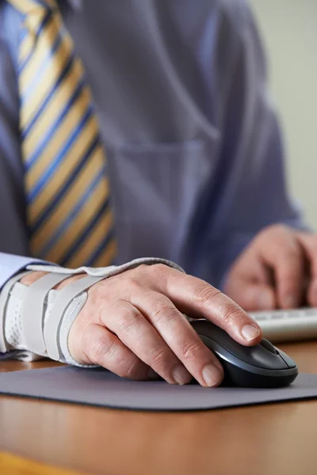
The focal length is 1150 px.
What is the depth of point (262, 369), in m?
0.717
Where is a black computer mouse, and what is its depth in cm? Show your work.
Location: (247, 359)
Endpoints: (191, 324), (292, 381)
Apparent span = √((292 - 191)² + (381 - 324)²) = 116 px
True span ≈ 7.3 cm
Depth = focal length × true span / apparent span = 1150 × 7.3 / 116 = 72.4 cm
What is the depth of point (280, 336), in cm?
93.2
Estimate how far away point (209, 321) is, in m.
0.757
